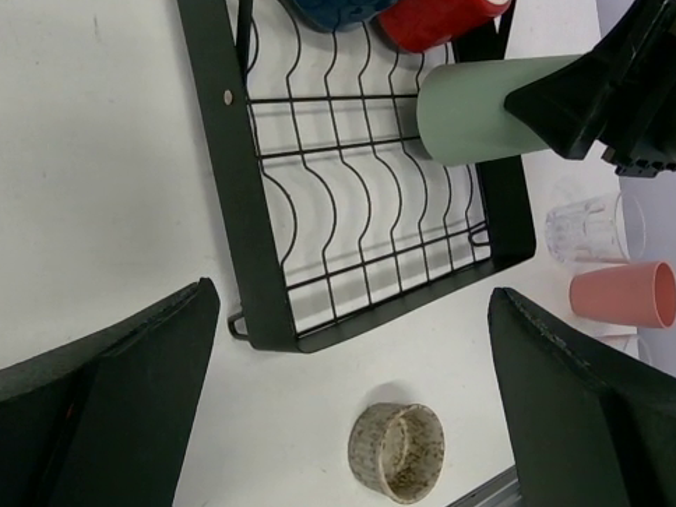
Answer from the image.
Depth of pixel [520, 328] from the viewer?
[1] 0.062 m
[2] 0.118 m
[2] 0.118 m
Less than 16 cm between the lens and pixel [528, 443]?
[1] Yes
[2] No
[1] Yes
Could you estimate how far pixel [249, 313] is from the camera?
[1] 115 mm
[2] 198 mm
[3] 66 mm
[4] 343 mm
[4] 343 mm
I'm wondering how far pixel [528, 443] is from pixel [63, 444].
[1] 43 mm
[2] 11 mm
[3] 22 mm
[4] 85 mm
[4] 85 mm
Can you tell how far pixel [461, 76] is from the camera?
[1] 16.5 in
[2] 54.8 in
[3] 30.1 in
[1] 16.5 in
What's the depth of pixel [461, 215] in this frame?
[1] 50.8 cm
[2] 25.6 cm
[1] 50.8 cm
